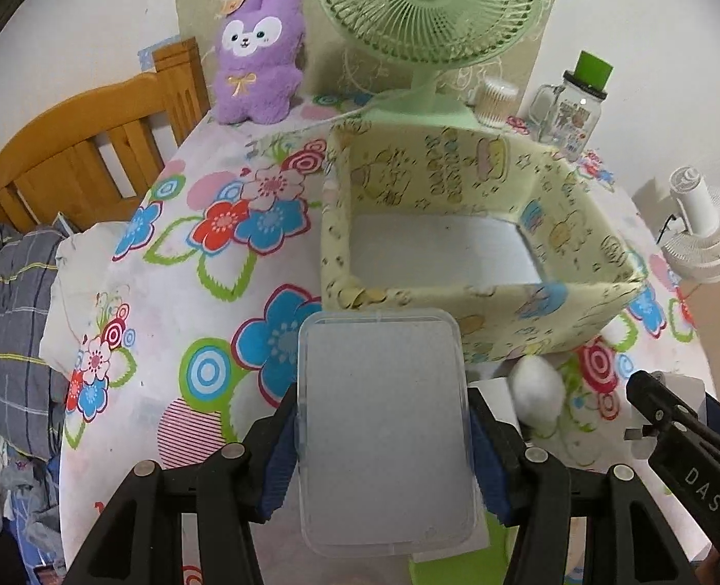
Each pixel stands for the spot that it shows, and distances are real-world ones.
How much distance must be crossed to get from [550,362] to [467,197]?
15.9cm

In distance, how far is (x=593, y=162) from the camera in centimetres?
41.0

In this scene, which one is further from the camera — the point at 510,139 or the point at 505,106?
the point at 505,106

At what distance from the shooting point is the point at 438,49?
0.778 ft

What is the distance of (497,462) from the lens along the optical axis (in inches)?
2.62

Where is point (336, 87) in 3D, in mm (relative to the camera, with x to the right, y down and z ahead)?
(-45, -344, 450)

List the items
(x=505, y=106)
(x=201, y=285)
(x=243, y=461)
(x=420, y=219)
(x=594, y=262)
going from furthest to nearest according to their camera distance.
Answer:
(x=505, y=106) → (x=420, y=219) → (x=201, y=285) → (x=594, y=262) → (x=243, y=461)

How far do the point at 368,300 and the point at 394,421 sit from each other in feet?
0.162

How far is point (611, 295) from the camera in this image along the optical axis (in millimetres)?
138

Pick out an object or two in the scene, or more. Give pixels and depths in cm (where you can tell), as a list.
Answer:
- yellow patterned storage bin [559, 318]: 15.0 cm
- clear plastic box [385, 428]
- green fan [425, 6]

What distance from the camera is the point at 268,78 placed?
0.343m

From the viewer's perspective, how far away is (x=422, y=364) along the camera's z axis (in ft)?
0.328

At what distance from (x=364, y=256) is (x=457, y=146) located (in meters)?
0.116

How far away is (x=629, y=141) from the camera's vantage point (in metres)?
0.457

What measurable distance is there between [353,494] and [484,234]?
25.4cm

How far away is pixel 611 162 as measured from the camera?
1.694ft

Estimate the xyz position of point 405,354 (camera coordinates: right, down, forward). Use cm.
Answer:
(1.5, 2.0, 10.2)

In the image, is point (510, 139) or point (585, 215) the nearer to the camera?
point (585, 215)
